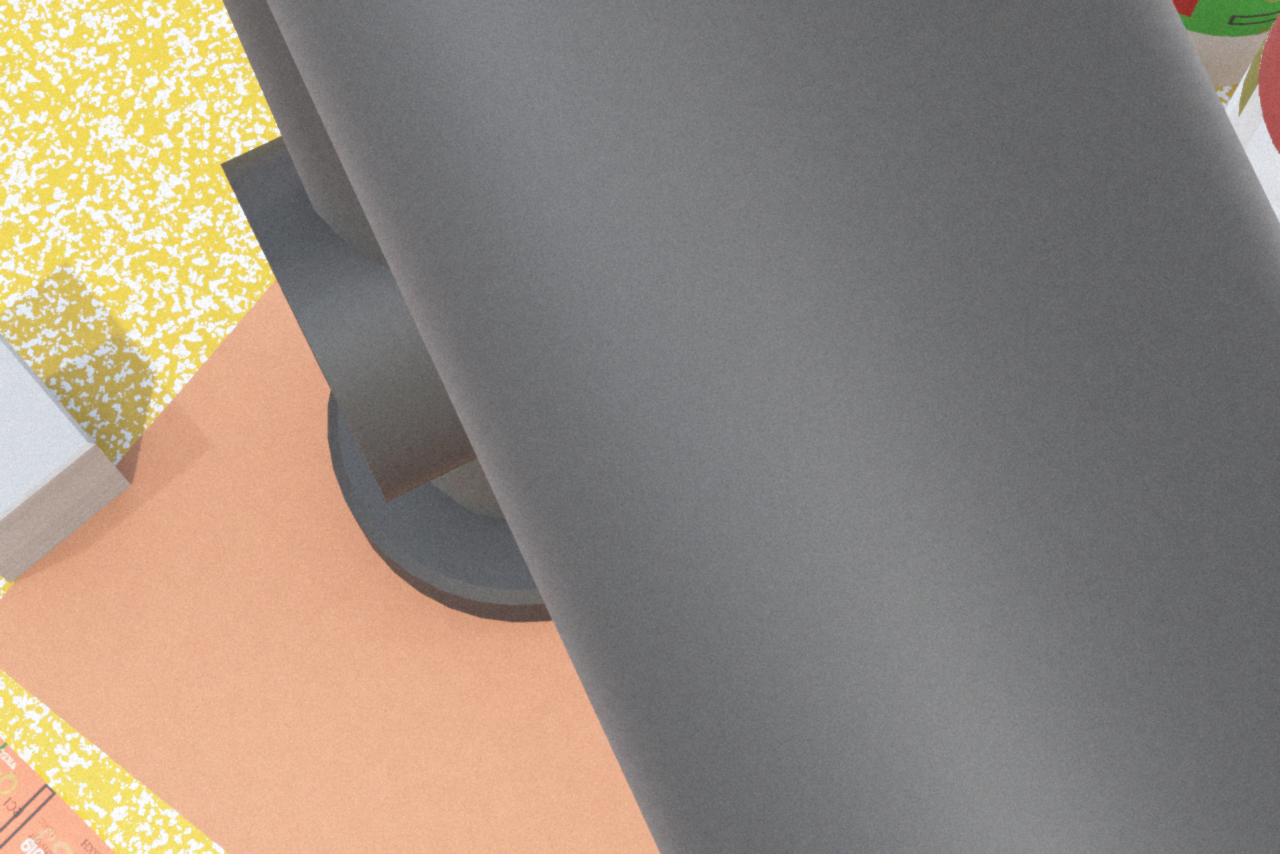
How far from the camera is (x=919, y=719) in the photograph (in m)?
0.169

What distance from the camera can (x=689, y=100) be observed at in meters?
0.170

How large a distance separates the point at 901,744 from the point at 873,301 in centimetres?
3.5

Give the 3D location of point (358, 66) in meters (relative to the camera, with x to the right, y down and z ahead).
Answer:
(-0.024, -0.031, 0.186)

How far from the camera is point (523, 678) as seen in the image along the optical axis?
0.724m

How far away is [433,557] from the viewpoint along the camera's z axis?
27.60 inches

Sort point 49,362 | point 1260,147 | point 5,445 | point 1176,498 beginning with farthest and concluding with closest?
point 49,362 > point 5,445 > point 1260,147 > point 1176,498

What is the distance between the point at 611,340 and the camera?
175 millimetres

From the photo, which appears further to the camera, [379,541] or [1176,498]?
[379,541]

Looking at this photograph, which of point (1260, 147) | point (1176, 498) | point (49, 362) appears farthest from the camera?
point (49, 362)

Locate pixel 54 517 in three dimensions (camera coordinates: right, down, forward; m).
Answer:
(-0.194, 0.030, 0.719)

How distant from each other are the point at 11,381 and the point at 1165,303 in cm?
58.4

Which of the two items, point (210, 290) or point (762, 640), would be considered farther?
point (210, 290)

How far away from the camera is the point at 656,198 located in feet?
0.562

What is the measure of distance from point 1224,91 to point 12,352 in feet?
1.425

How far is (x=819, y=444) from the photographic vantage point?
0.169 metres

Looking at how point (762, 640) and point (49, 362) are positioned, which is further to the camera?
point (49, 362)

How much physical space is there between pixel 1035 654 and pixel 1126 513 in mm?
13

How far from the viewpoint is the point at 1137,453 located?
0.168m

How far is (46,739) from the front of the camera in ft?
2.364

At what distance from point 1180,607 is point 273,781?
22.87 inches

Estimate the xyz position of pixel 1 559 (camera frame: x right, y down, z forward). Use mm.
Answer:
(-210, 44, 714)

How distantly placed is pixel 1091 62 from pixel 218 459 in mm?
602
